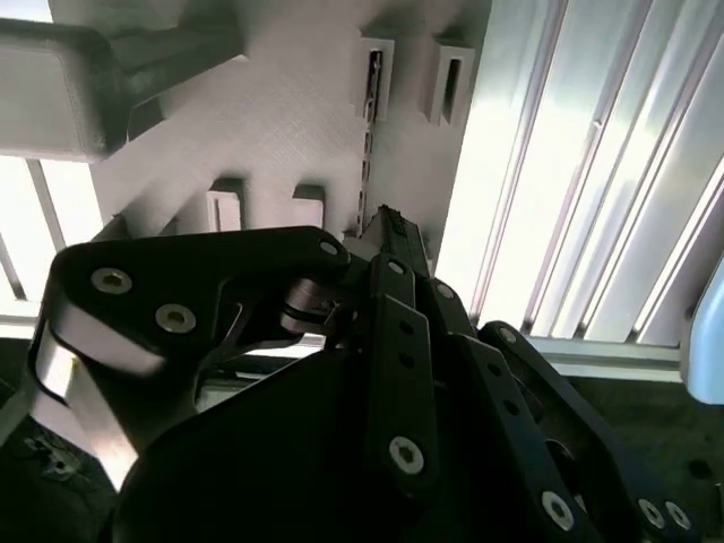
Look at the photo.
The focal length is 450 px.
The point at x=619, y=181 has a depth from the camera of 10.2 inches.
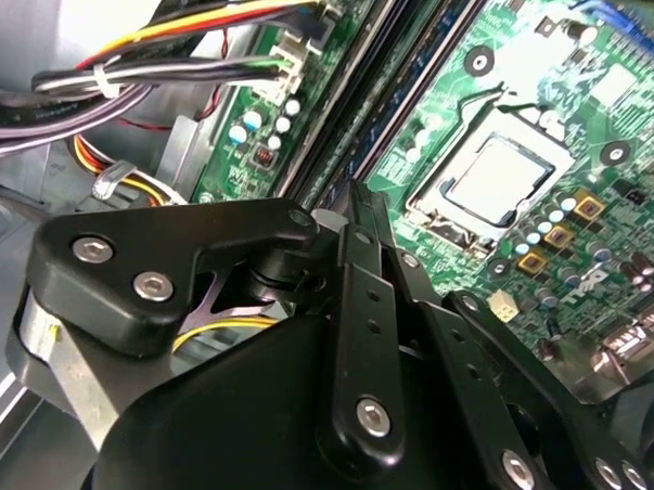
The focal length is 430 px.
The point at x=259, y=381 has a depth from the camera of 2.8 inches.
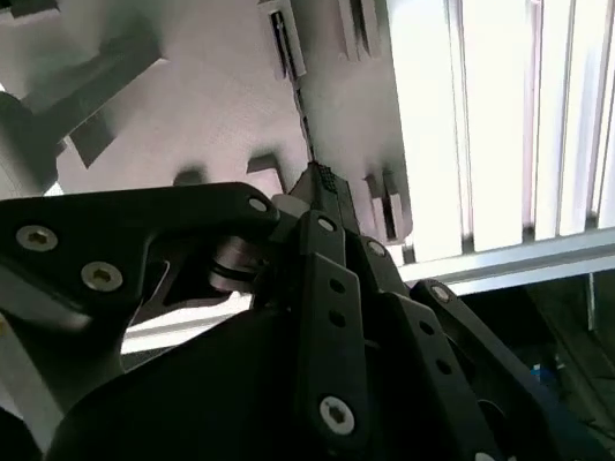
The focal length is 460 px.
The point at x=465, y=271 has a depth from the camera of 12.8 inches.
